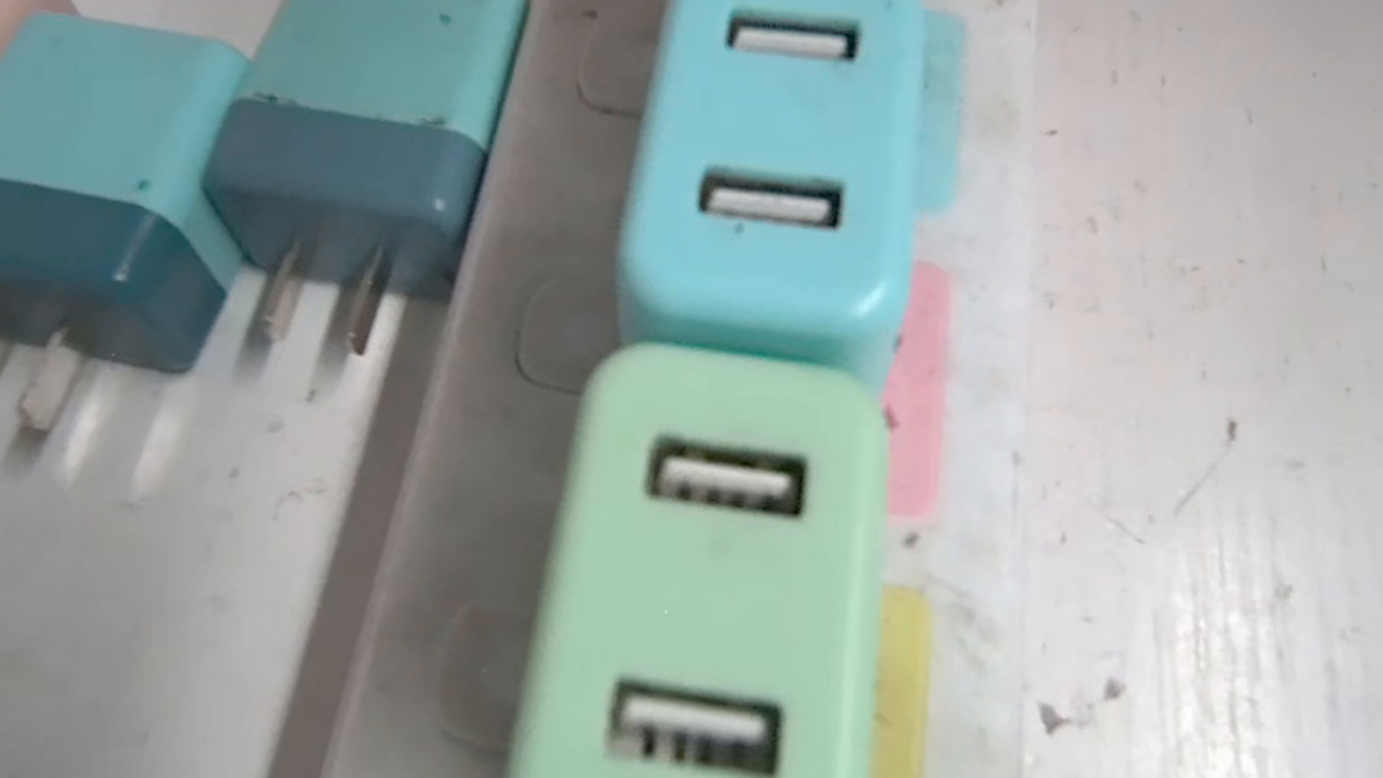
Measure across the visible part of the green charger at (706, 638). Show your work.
True size ~ 2.5 cm
Edges: (540, 616), (875, 661)
Size in the image = sqrt((875 - 540)**2 + (661 - 616)**2) = 338 px
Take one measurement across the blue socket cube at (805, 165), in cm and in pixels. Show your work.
True size ~ 2.5 cm
Edges: (642, 133), (918, 187)
Size in the image = sqrt((918 - 642)**2 + (187 - 133)**2) = 281 px
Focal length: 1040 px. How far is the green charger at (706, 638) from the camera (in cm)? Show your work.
Distance = focal length * true size / size in the image = 1040 * 2.5 / 338 = 7.7 cm
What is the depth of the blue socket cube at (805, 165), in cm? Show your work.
Distance = focal length * true size / size in the image = 1040 * 2.5 / 281 = 9.3 cm
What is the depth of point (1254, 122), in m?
0.19
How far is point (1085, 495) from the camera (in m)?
0.16
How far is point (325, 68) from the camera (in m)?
0.16
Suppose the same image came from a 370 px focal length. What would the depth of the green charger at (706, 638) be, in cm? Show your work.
Distance = focal length * true size / size in the image = 370 * 2.5 / 338 = 2.7 cm
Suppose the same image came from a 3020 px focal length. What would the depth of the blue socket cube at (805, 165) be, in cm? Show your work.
Distance = focal length * true size / size in the image = 3020 * 2.5 / 281 = 26.9 cm
